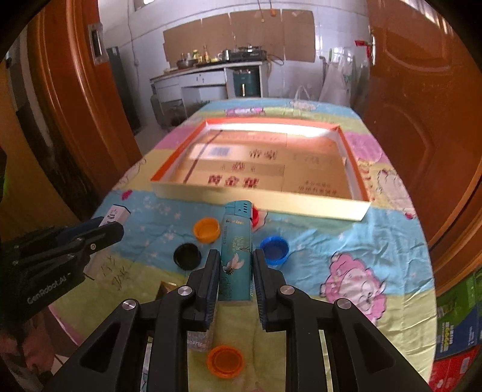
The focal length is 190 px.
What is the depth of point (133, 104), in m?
2.185
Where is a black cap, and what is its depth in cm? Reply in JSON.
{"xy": [186, 253], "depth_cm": 19.2}
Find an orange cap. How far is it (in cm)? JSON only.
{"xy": [206, 229], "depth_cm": 21.5}
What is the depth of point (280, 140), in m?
0.341
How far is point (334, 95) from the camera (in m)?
1.097
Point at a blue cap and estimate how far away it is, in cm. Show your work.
Location: (275, 247)
Edges: (270, 236), (281, 264)
Span in the image = sqrt((281 - 270)^2 + (264 - 236)^2) = 30 px
Physical span: about 3.1 cm
Distance = focal length * physical span / span in the image = 190 * 3.1 / 30 = 19.6 cm
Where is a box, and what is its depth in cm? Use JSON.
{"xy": [350, 203], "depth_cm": 18.5}
